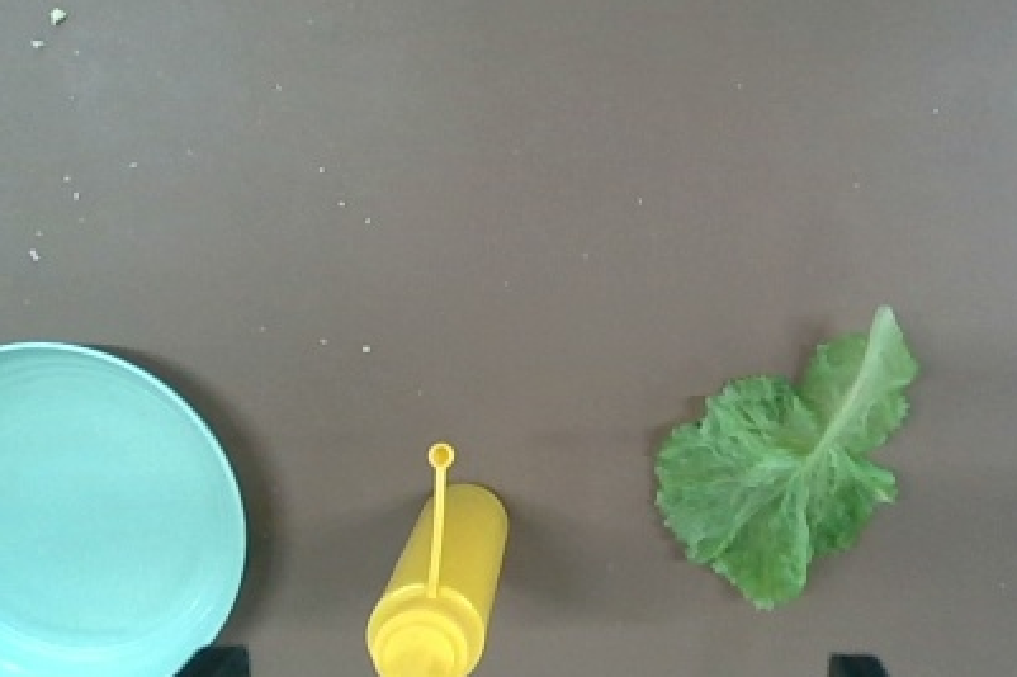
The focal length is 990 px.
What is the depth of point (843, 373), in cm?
51.5
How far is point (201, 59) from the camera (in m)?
0.498
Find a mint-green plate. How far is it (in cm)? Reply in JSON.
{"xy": [51, 505], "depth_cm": 52.4}
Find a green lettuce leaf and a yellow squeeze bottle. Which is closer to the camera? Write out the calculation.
Green lettuce leaf: at (772, 485), depth ≈ 52.0 cm
Yellow squeeze bottle: at (429, 619), depth ≈ 38.6 cm
Depths: 38.6 < 52.0
Closer to the camera: yellow squeeze bottle
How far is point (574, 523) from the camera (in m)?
0.537
